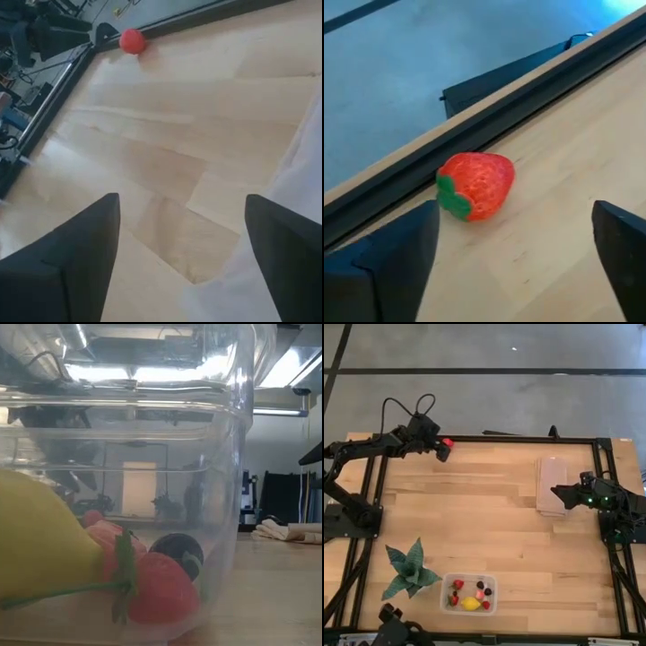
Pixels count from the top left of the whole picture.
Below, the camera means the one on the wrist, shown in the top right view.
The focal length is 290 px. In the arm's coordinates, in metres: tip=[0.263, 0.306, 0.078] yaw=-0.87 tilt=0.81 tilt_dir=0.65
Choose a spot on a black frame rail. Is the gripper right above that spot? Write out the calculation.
Black frame rail: pixel (496, 116)
Where the gripper would land: (498, 252)
Offset right in the picture ≈ -0.002 m
Offset up in the picture ≈ 0.095 m
Picture right, in the arm's axes = (cos(yaw), sin(yaw)) = (cos(-0.87), sin(-0.87)) = (0.645, -0.764)
Picture up, in the arm's axes = (-sin(yaw), cos(yaw)) = (0.764, 0.645)
Move = offset right · picture right + offset up · picture up = -0.002 · (0.645, -0.764) + 0.095 · (0.764, 0.645) = (0.071, 0.063) m
Goal = tip + move = (0.263, 0.306) + (0.071, 0.063) = (0.334, 0.369) m
Length of the move = √(0.071² + 0.063²) = 0.095 m
Lined up (within 0.02 m)? 0.095 ≥ 0.02, so no
